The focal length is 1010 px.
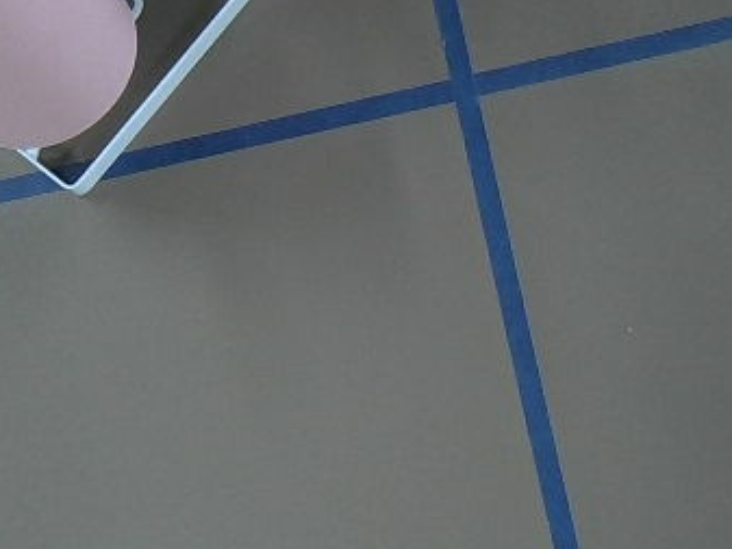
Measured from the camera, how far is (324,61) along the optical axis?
1.520 feet

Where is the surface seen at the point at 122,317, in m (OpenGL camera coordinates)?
(-0.110, -0.020, -0.457)

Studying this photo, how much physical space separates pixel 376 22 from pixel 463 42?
0.040 m

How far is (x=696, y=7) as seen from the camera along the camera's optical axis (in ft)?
1.498

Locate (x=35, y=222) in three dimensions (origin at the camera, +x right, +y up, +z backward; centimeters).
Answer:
(-15.1, 2.4, -46.3)

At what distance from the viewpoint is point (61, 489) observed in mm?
450

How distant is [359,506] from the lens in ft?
1.452

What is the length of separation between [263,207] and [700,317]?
0.654 feet

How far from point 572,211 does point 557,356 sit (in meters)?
0.065

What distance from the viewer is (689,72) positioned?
17.87 inches

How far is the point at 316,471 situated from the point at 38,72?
202 millimetres

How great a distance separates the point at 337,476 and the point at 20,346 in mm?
156

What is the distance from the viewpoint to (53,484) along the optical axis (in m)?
0.451

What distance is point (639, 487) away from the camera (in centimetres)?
43.7

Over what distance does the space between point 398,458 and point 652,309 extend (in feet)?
0.426

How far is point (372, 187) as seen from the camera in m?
0.457

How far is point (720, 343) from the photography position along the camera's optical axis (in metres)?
0.441

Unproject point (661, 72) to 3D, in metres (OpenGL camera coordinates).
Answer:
(0.131, 0.089, -0.455)
